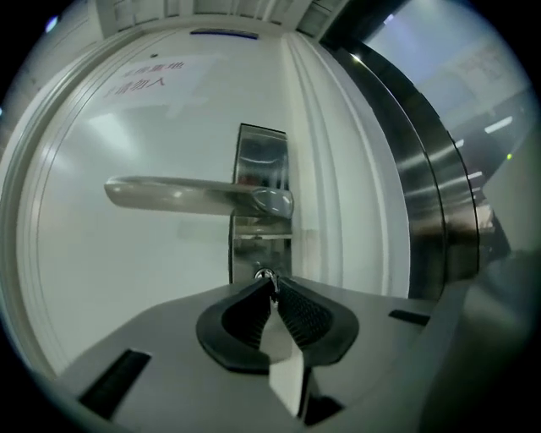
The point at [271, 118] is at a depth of 17.2 cm.
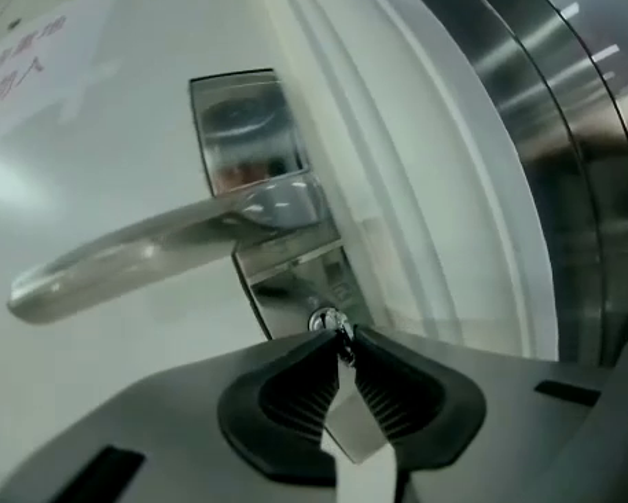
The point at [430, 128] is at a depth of 11.6 cm.
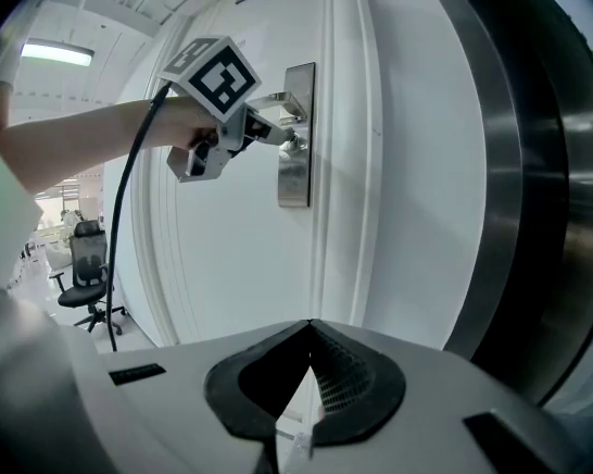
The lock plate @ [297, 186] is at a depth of 31.2 cm.
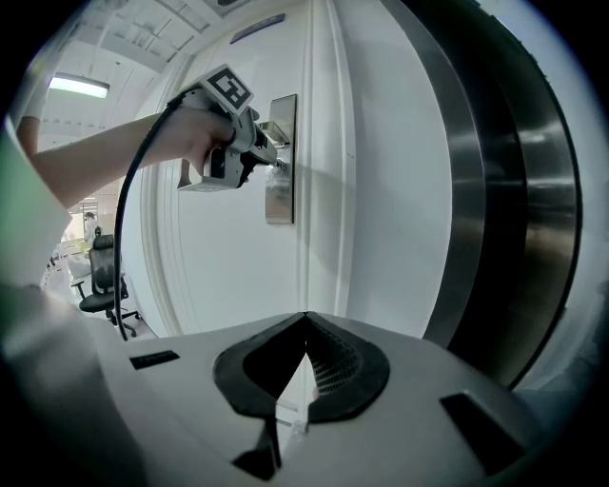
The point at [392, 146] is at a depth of 20.1 cm.
